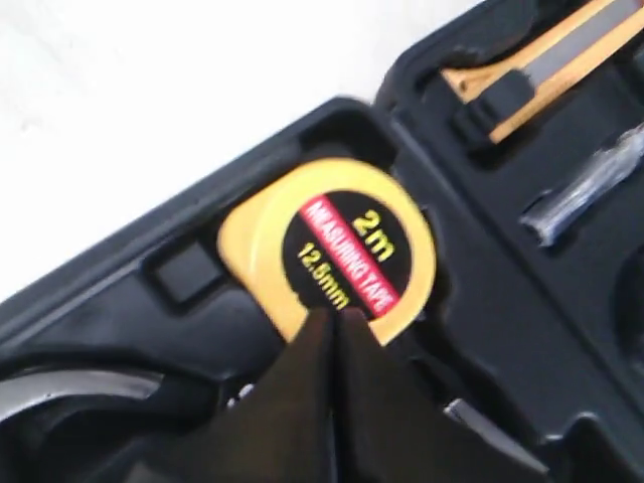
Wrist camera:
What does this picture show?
It shows a black tool case on a white surface, holding a round yellow and black item with a red label stripe, plus some metal tools and an orange-and-grey cutter.
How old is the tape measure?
I can't tell its age from a photo.
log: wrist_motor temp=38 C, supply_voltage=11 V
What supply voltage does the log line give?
11 V
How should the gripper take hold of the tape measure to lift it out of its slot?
By the sides of its case
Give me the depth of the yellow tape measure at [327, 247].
roughly 5.5 in
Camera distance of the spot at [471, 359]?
roughly 6.0 in
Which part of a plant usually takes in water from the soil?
The roots
